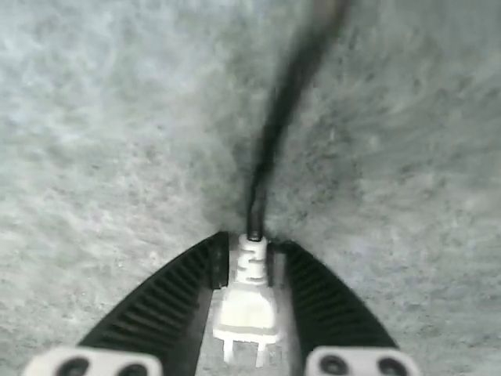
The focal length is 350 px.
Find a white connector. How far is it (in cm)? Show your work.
Position in the image: (246, 316)
Endpoints: (244, 342), (260, 240)
Size in pixels = √((260 - 244)² + (342 - 240)²) = 103 px
True size ≈ 3.5 cm
Distance = focal length × true size / size in pixels = 350 × 3.5 / 103 = 11.9 cm
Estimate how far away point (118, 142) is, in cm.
9.6
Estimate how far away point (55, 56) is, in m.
0.082
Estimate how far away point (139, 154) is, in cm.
9.9
